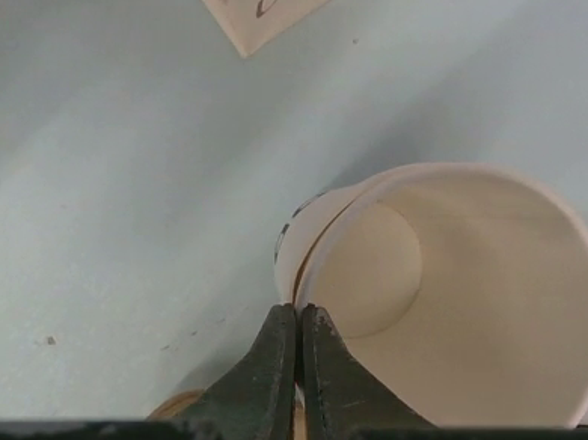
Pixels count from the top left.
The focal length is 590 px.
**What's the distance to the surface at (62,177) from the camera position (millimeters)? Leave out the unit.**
294

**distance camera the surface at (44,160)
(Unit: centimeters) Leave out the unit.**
29.4

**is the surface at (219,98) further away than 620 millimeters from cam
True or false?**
False

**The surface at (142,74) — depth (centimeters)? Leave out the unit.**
29.8

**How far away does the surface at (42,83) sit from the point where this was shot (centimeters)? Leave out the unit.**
29.5

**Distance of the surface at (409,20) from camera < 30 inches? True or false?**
True

